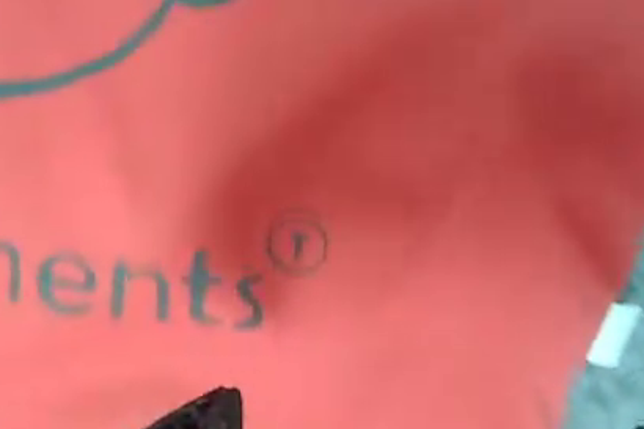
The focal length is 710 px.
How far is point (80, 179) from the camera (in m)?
0.159
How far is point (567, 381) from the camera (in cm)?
16.6
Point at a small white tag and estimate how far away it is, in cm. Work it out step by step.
Pixel: (613, 335)
Endpoints: (598, 366), (627, 304)
Size in the image = sqrt((627 - 598)^2 + (366 - 304)^2) = 68 px
Real size ≈ 1.6 cm
Distance = focal length * real size / size in the image = 710 * 1.6 / 68 = 16.7 cm
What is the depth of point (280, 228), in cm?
15.9
